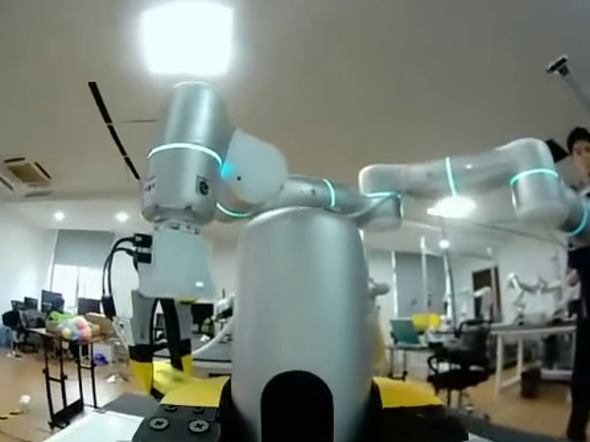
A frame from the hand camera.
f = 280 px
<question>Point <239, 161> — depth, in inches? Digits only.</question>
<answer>14.7</answer>
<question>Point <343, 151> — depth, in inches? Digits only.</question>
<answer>114.0</answer>
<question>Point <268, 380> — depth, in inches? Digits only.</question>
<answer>2.8</answer>
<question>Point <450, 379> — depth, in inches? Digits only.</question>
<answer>66.4</answer>
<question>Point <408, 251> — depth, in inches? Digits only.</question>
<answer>213.6</answer>
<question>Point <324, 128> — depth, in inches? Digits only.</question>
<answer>100.8</answer>
